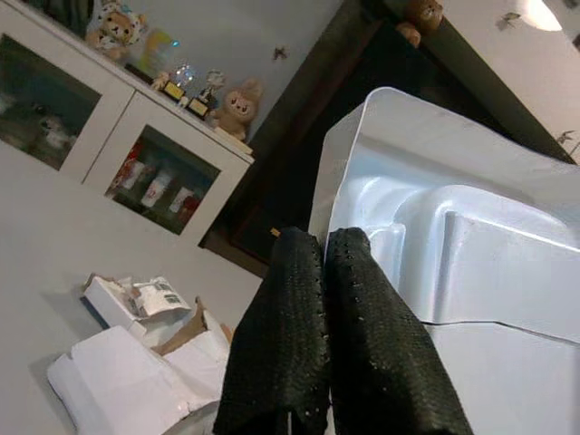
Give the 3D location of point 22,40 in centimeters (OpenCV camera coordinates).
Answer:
(-62.0, -39.8, 85.6)

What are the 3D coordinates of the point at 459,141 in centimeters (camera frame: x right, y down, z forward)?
(6.1, -2.5, 13.0)

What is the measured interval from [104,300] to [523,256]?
374 millimetres

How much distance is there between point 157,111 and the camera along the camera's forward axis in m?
0.964

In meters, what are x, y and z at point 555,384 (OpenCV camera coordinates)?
(0.092, 0.060, 0.126)

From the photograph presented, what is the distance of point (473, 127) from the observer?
128mm

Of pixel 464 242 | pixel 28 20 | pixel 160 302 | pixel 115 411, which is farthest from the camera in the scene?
pixel 28 20

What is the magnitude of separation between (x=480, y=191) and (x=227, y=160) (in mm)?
963

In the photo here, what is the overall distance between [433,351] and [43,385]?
314mm

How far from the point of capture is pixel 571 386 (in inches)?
5.04

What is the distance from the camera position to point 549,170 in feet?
0.468

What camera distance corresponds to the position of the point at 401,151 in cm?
13.2

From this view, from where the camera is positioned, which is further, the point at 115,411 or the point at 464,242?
the point at 115,411

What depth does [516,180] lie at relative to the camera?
5.71 inches

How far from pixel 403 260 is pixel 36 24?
105.7cm

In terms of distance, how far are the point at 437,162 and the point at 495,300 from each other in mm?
52

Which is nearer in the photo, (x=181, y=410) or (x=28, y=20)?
(x=181, y=410)

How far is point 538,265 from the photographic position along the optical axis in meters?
0.134

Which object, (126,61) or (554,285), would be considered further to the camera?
(126,61)

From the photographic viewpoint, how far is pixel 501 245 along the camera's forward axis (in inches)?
5.06

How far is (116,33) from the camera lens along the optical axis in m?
1.072

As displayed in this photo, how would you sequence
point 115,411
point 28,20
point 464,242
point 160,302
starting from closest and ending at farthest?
point 464,242 → point 115,411 → point 160,302 → point 28,20
